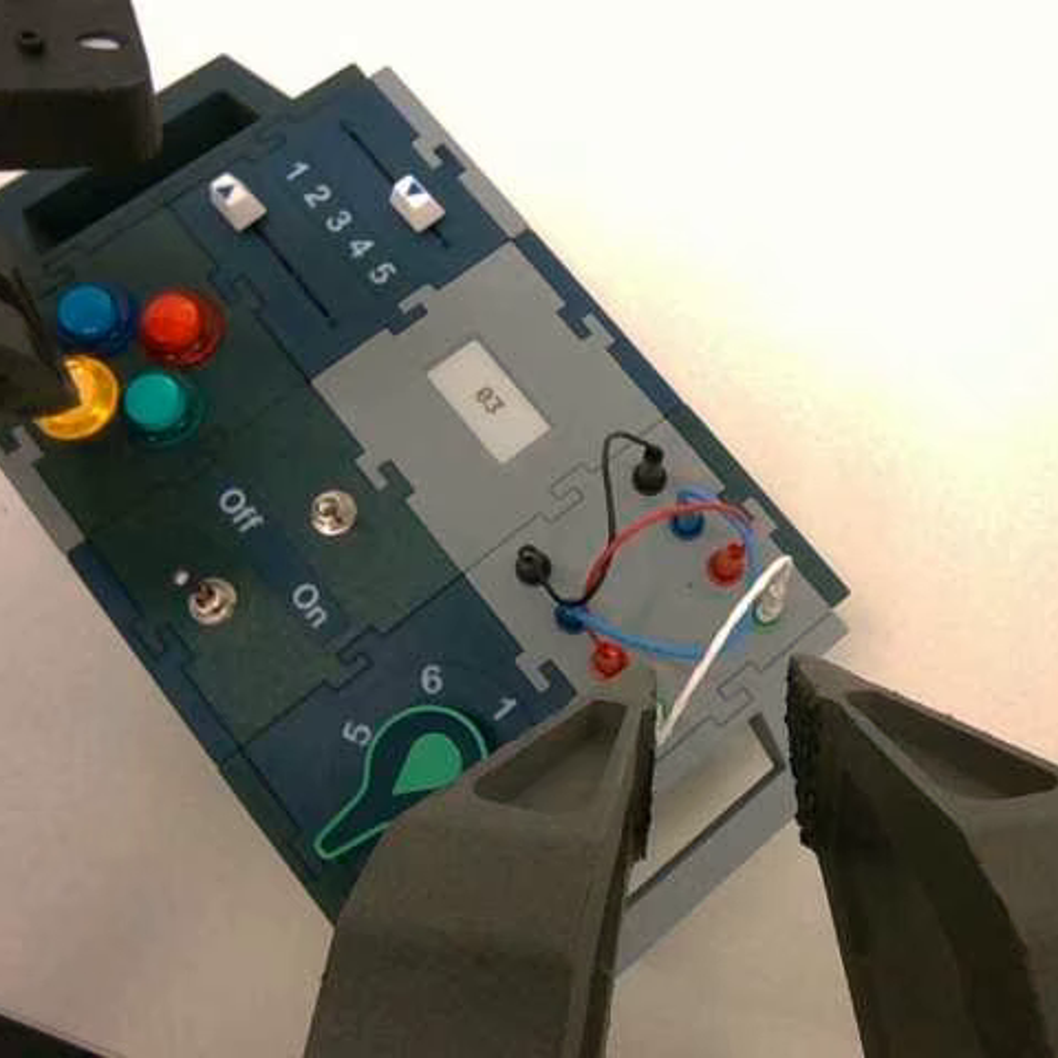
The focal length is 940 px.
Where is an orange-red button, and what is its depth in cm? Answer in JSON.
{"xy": [184, 325], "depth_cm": 36.3}
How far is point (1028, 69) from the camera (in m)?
0.528
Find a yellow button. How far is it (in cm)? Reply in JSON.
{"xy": [73, 424], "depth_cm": 35.5}
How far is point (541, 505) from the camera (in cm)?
36.5
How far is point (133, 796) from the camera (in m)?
0.412
